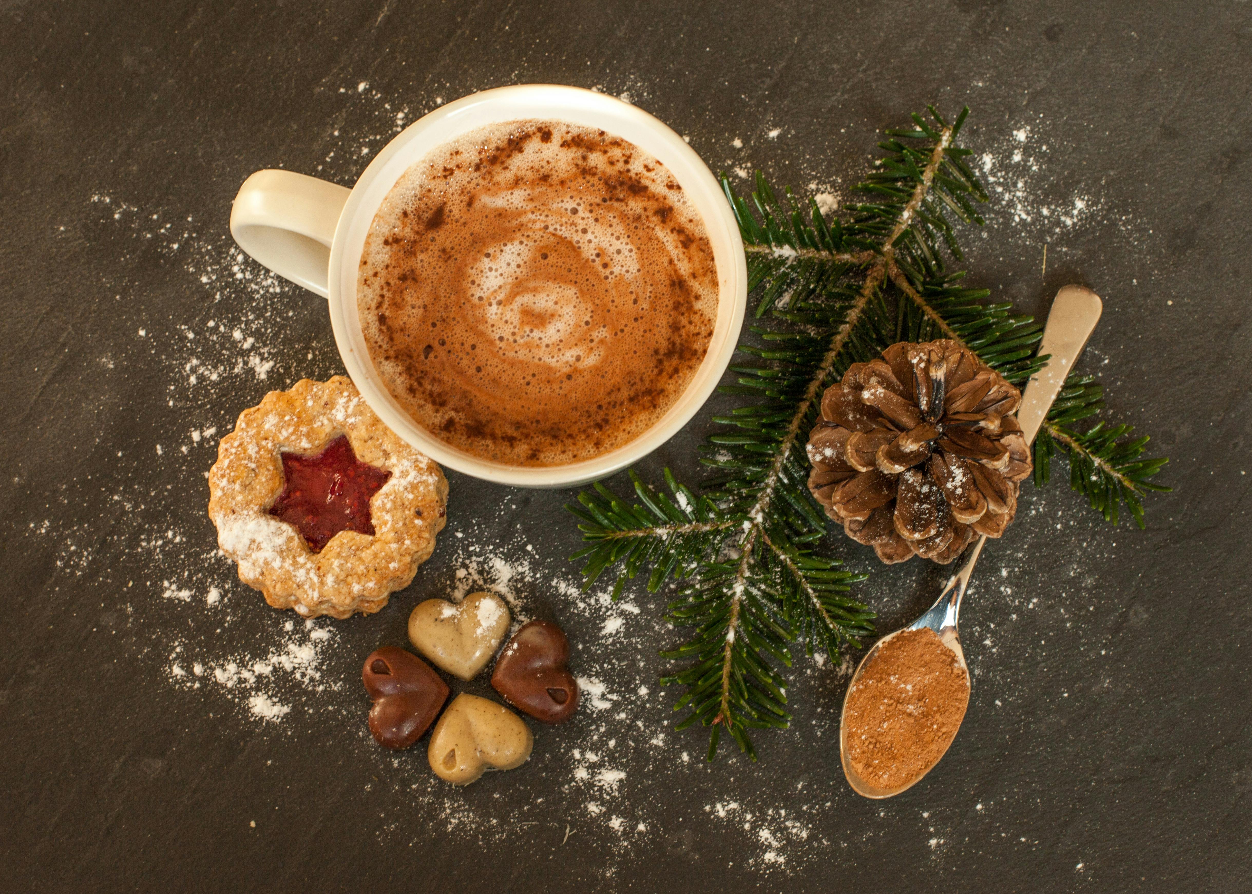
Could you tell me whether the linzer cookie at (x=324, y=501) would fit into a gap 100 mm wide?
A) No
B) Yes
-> B
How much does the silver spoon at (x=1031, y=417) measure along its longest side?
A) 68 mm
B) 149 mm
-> B
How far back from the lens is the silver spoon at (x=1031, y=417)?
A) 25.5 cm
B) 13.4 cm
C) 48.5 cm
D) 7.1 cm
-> A
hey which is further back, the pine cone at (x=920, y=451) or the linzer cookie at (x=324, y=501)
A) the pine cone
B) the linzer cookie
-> B
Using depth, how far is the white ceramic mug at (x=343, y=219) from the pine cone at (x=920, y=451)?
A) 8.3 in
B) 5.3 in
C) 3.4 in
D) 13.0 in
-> B
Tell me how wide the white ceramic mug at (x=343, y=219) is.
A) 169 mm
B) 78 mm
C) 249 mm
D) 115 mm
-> D
